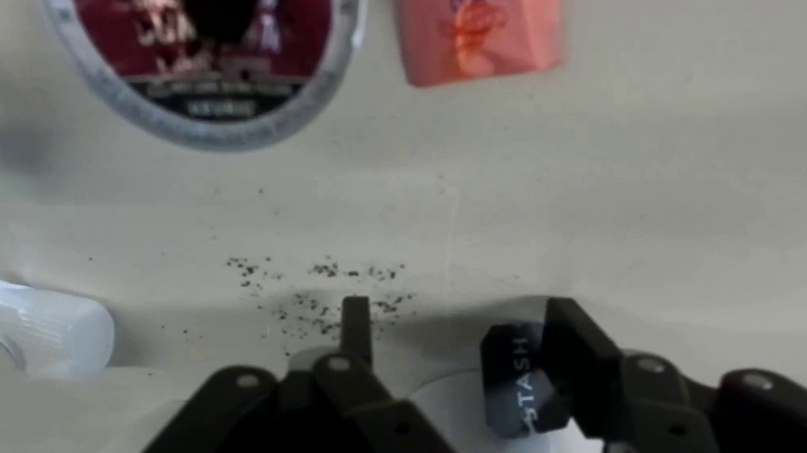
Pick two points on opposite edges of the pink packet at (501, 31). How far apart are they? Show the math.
Physical size ~ 3.2 cm
Edges: (402, 37), (560, 29)
Size in the image = sqrt((560 - 402)**2 + (37 - 29)**2) = 158 px
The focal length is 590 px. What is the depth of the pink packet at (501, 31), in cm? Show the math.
Distance = focal length * physical size / size in the image = 590 * 3.2 / 158 = 11.9 cm
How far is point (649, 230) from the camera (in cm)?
15.0
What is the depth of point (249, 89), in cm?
9.6
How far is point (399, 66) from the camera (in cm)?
13.3
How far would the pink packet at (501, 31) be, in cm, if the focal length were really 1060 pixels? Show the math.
Distance = focal length * physical size / size in the image = 1060 * 3.2 / 158 = 21.5 cm
